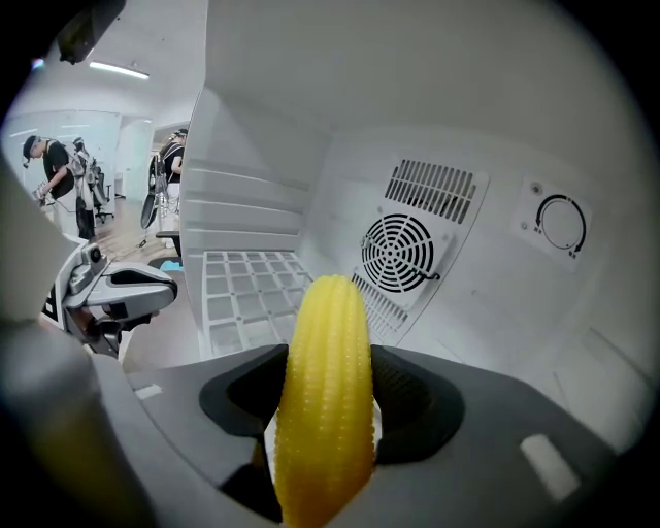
depth of the yellow corn cob near <324, 398> = 6.9 centimeters
depth to the round fan grille near <407, 253> = 13.9 centimeters
the surface at <317, 401> camera depth = 6.8 centimeters
nearest to cam (the surface at <283, 277>|the surface at <432, 332>) = the surface at <432, 332>
the round fan grille near <407, 253> distance from the yellow corn cob near <324, 398> = 13.3 centimeters
less depth (the surface at <320, 174> vs the surface at <356, 381>) = the surface at <356, 381>
larger camera distance the surface at <282, 232> or the surface at <443, 195> = the surface at <282, 232>
dist the surface at <282, 232> to the surface at <432, 332> = 25.3 centimeters
